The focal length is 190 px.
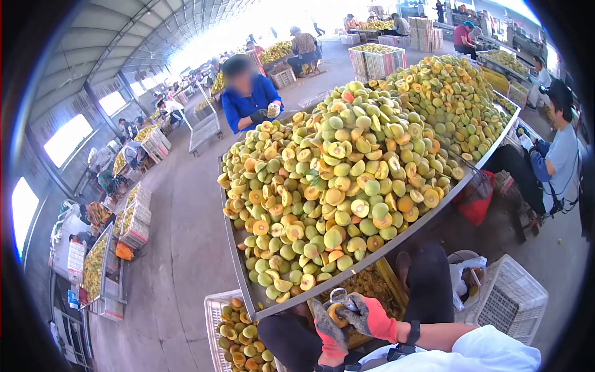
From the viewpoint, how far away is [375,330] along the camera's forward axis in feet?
0.960

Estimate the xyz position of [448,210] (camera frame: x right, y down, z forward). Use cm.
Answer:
(81.8, 9.5, 85.0)

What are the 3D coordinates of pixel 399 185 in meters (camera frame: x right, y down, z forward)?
(0.317, -0.028, 0.577)

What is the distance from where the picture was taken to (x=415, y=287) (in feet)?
1.410

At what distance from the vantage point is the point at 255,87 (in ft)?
4.040

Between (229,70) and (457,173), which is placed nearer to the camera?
(457,173)

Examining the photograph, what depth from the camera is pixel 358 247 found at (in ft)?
1.824

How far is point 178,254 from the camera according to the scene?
136.0cm

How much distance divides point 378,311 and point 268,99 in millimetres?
1425

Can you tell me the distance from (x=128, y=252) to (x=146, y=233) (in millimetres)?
353

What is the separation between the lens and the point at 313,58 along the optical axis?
2.621m

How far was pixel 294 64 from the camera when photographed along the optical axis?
2783mm

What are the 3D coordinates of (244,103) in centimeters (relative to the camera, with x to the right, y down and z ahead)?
(-44.4, -67.2, 125.7)

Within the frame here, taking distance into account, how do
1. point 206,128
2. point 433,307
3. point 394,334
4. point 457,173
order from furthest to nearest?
point 206,128
point 457,173
point 433,307
point 394,334

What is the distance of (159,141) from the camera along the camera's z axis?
8.548ft

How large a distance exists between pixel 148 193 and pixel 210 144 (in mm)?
1260

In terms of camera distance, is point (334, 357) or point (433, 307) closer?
point (334, 357)

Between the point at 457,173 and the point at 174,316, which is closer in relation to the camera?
the point at 457,173

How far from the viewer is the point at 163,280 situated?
4.005 ft

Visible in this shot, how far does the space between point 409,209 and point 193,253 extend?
61.79 inches

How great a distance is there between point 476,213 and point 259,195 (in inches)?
51.53

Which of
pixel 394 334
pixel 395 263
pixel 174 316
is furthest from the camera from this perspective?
pixel 174 316

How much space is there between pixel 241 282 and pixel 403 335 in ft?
1.785
